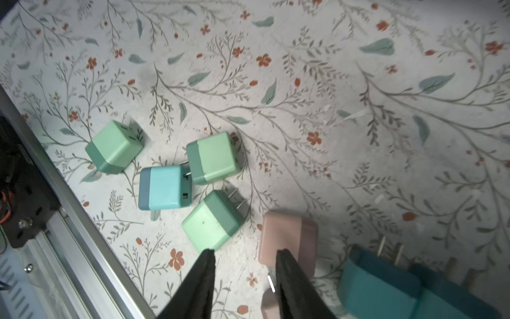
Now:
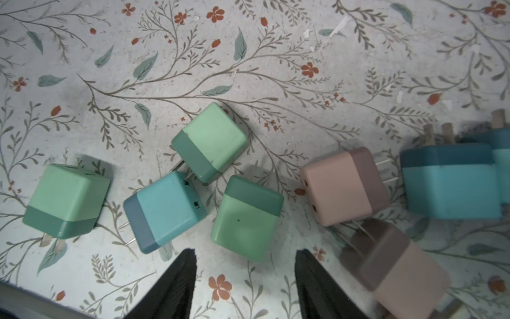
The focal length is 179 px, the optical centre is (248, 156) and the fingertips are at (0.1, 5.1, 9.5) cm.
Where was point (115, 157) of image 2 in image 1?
[152, 133]
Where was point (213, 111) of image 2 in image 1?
[222, 138]
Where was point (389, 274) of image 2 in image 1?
out of view
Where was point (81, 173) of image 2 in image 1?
[127, 135]
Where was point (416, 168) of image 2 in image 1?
[352, 264]
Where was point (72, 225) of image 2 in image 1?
[109, 166]
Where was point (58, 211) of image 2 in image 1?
[105, 154]
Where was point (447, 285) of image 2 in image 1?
out of view
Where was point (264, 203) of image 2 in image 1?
[224, 222]
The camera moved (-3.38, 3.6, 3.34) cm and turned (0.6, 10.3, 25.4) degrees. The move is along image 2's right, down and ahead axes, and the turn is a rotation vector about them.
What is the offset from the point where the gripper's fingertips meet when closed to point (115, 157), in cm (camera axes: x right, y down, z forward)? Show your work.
Same point in image 1: (152, 133)
Lens distortion: small
With the camera's turn undone = (152, 133) rotated by (-0.6, -10.3, -25.4) degrees = (106, 189)
Parallax in y = 189 - 157 = 32 px
Pixels from centre = 189 - 156 = 33 px
Depth = (focal length * move down - pixels from centre * move ahead) / parallax = (179 * 3.6 - 33 * 3.34) / 32 = (644.4 - 110.22) / 32 = 534.18 / 32 = 16.7 cm
Right of the camera = (x - centre x) * depth / focal length = (115 - 248) * 16.7 / 179 = -12.4 cm
Down from the camera = (y - centre y) * depth / focal length = (157 - 156) * 16.7 / 179 = 0.1 cm
From the fingertips = (right, down, depth) - fingertips = (-12.4, 0.1, 16.7) - (0.1, 5.1, 9.5) = (-12.5, -5.0, 7.2) cm
Between the fingers? no
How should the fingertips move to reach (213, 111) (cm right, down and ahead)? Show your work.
Same point in image 1: (222, 138)
Lens distortion: small
With the camera's turn undone = (222, 138) rotated by (-0.6, -10.3, -25.4) degrees = (184, 160)
Parallax in y = 160 - 111 = 49 px
Pixels from centre = 160 - 156 = 4 px
Depth = (focal length * move down - pixels from centre * move ahead) / parallax = (179 * 3.6 - 4 * 3.34) / 49 = (644.4 - 13.36) / 49 = 631.04 / 49 = 12.9 cm
Right of the camera = (x - centre x) * depth / focal length = (213 - 248) * 12.9 / 179 = -2.5 cm
Down from the camera = (y - centre y) * depth / focal length = (111 - 156) * 12.9 / 179 = -3.2 cm
From the fingertips = (right, down, depth) - fingertips = (-2.5, -3.2, 12.9) - (0.1, 5.1, 9.5) = (-2.6, -8.3, 3.4) cm
Between the fingers? no
